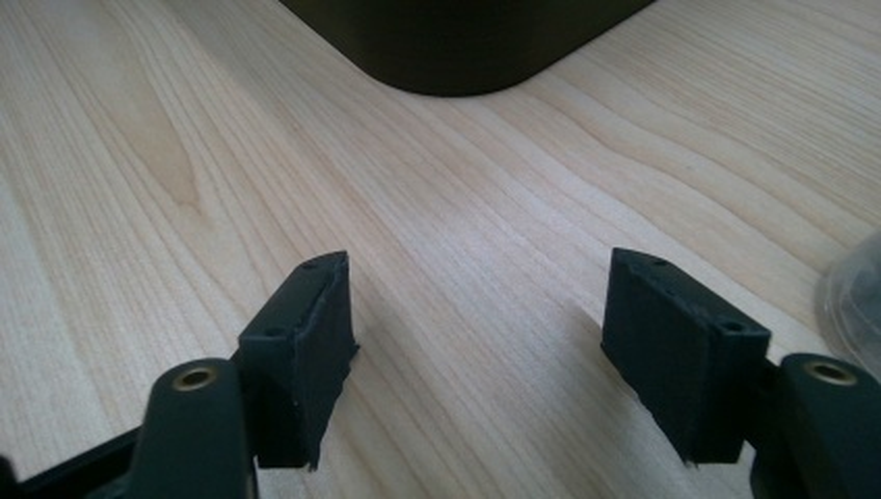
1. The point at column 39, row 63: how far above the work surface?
0.0 inches.
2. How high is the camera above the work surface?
4.0 inches.
